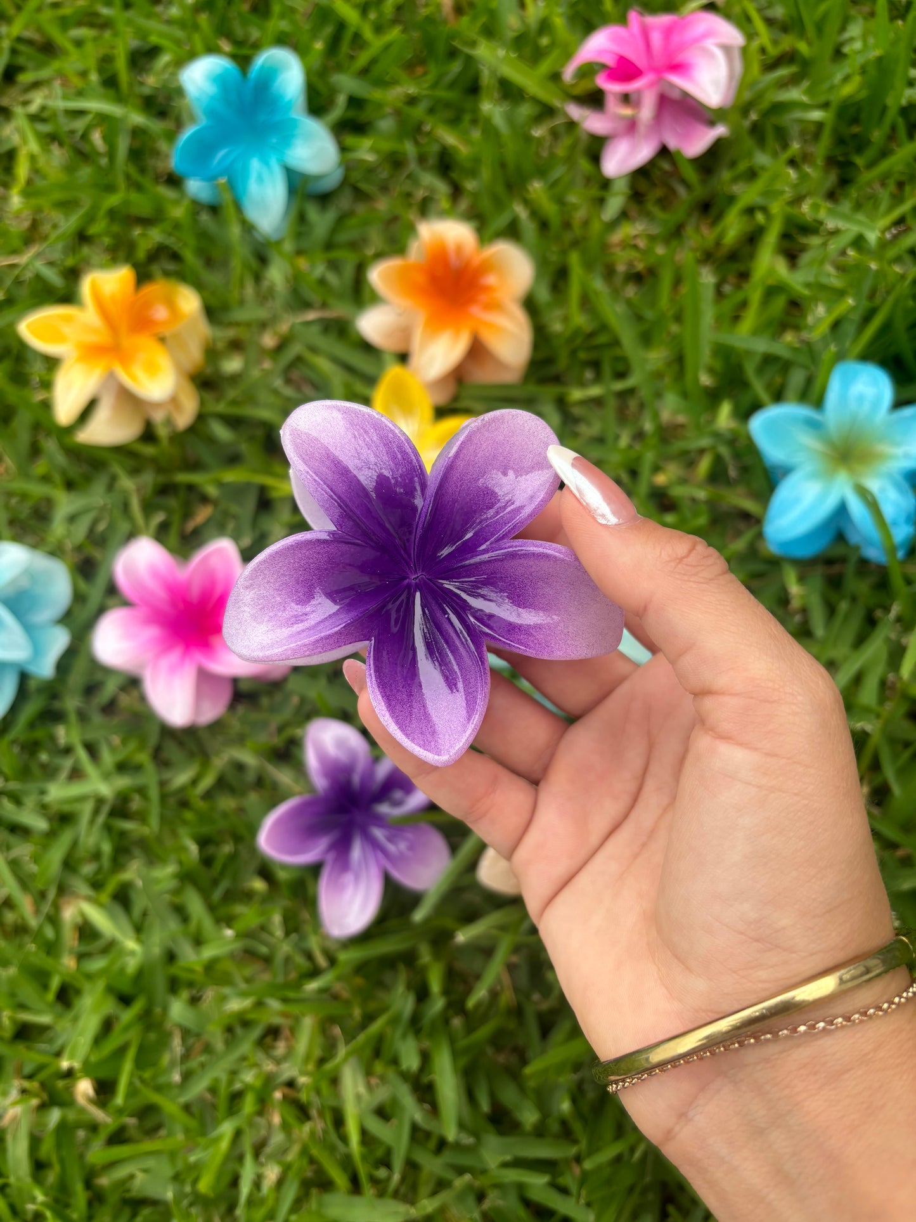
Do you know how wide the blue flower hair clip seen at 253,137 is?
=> 7.5 cm
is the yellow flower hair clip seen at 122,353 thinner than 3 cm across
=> No
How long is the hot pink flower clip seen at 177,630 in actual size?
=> 7.4 cm
